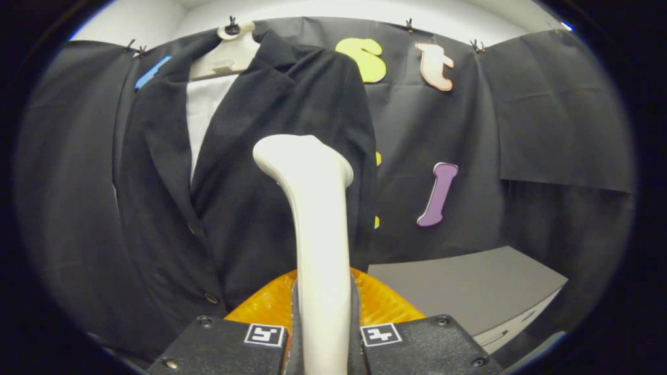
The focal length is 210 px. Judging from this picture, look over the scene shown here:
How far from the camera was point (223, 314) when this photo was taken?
8.30 inches

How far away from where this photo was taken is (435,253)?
87.2 cm

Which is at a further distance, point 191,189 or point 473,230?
point 473,230

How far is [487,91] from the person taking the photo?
2.183 feet

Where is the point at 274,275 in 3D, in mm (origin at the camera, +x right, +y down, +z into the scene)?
(-71, 122, 227)

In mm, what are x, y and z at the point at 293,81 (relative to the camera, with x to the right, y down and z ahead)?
(-52, -161, 242)

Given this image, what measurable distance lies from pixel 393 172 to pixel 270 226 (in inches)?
23.93

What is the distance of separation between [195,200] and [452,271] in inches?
21.43

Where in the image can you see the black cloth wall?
(545, 116)

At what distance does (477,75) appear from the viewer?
0.676m

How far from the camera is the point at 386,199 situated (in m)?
0.766

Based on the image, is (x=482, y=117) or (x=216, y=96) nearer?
(x=216, y=96)

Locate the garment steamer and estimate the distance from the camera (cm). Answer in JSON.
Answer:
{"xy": [316, 241], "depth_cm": 11.1}

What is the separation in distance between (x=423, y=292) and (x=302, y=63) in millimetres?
512

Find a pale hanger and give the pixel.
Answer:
(229, 54)

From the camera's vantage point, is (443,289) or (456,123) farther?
(456,123)

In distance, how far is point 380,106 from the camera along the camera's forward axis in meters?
0.717

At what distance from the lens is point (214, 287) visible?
0.705 ft

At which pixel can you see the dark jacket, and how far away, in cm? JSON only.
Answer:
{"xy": [243, 208], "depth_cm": 22.4}

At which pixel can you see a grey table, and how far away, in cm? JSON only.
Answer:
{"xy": [479, 287], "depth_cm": 31.9}

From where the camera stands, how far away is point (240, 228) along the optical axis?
0.731 ft

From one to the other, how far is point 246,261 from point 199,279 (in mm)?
86

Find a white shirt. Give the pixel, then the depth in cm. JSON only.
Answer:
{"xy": [206, 110], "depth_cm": 22.7}
